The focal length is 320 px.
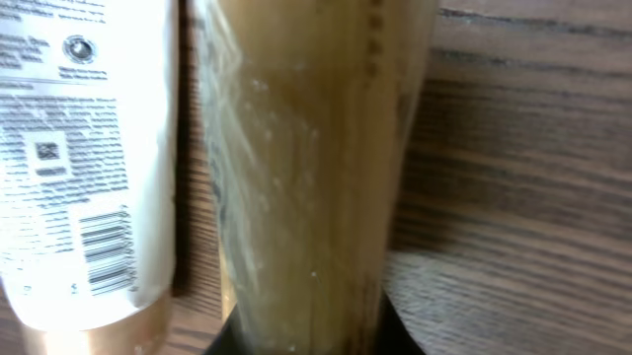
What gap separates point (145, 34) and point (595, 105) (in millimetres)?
127

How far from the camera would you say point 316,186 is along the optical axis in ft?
0.203

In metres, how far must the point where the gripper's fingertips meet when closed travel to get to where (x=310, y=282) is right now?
0.036

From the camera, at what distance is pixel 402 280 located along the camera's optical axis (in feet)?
0.361

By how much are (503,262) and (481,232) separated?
0.039ft

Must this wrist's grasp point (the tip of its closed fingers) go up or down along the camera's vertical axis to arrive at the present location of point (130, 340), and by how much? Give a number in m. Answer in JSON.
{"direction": "down", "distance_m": 0.024}

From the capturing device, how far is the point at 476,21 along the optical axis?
83 mm

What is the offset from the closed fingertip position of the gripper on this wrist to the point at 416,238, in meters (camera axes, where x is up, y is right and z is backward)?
(0.014, 0.034, -0.010)

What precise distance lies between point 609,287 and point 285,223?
9.7 cm

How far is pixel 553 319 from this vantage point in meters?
0.098

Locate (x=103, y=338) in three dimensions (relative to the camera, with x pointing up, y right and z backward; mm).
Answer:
(-54, -70, -106)

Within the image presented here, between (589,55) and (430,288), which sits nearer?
(589,55)

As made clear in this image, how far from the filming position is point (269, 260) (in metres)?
0.062

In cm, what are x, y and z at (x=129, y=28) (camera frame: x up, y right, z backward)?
(4.4, -5.5, -9.5)

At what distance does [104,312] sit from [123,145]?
5.4 cm

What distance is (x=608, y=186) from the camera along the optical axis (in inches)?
3.31

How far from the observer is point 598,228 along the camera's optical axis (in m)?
0.087

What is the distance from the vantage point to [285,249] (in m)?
0.062

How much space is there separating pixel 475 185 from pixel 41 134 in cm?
12.2

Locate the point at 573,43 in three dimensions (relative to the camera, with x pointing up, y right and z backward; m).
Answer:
(0.033, 0.064, -0.078)

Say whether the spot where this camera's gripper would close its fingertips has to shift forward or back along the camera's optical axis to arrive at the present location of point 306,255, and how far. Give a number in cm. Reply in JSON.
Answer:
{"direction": "back", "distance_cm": 3.3}

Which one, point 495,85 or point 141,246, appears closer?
point 495,85

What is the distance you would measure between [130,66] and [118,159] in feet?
0.095

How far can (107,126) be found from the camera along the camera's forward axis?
96mm
